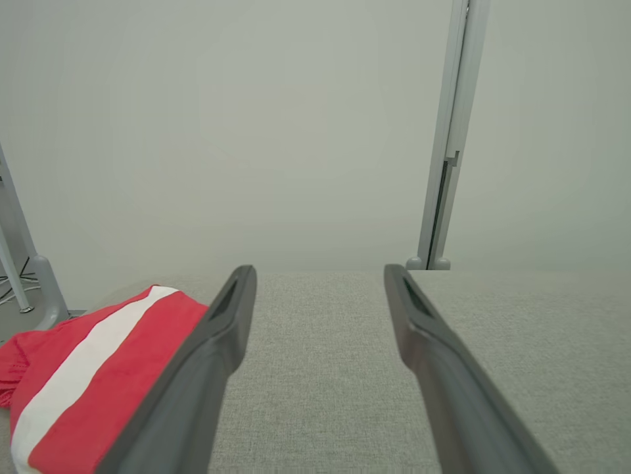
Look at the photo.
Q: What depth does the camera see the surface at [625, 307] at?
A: About 36.7 centimeters
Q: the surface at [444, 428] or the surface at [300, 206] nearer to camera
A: The surface at [444, 428]
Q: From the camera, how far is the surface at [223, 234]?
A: About 80.3 centimeters
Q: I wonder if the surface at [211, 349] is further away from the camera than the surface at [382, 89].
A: No
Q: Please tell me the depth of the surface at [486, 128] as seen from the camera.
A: About 69.4 centimeters
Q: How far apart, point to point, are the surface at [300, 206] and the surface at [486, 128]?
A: About 44.7 centimeters
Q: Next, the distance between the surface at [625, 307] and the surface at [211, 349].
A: About 50.5 centimeters
